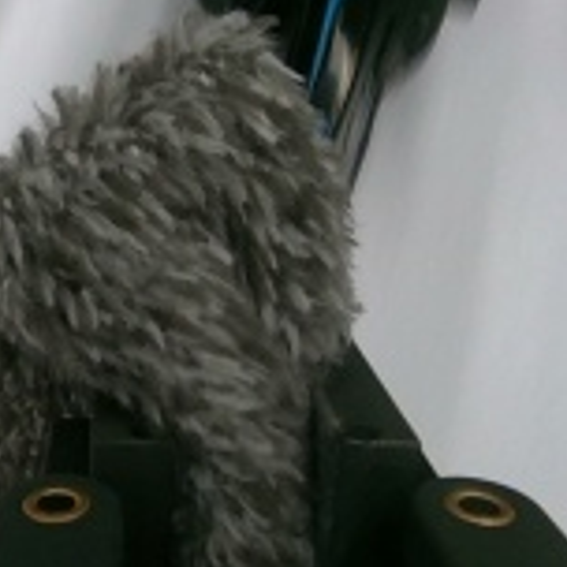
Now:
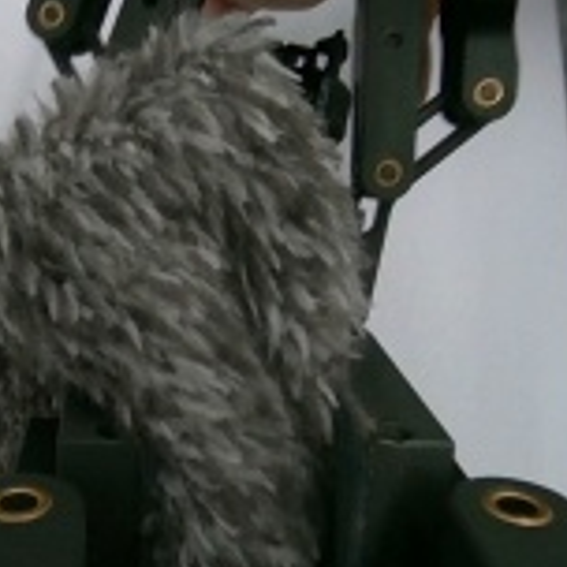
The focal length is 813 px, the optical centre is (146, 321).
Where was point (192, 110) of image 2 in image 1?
moved
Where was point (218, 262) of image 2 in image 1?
moved
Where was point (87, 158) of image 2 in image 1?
moved
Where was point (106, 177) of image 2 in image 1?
moved
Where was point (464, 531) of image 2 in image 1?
on the gripper
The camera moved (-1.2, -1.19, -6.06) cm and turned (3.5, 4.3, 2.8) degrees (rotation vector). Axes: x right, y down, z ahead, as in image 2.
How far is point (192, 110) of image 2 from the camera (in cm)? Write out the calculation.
In image 1: it moved, so can't triangulate
Depth ~ 8.6 cm
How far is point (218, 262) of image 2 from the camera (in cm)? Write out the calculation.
In image 1: it moved, so can't triangulate
Depth ~ 8.4 cm
